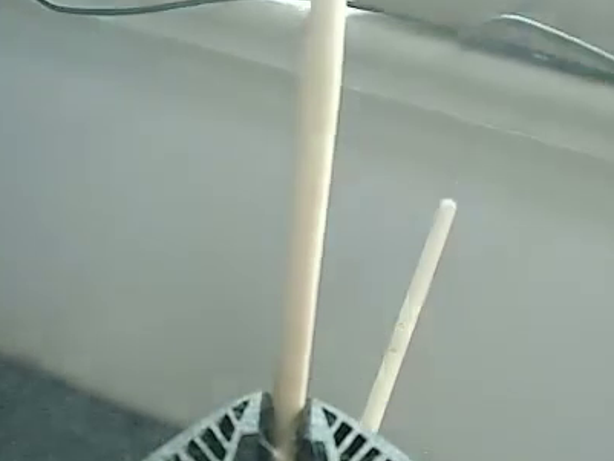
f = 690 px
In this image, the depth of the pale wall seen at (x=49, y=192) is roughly sixteen inches.
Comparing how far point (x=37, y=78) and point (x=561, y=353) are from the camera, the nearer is point (x=561, y=353).
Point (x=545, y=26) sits eleven inches from the camera.
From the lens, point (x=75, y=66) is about fifteen inches away.
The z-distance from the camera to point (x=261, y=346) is sixteen inches.
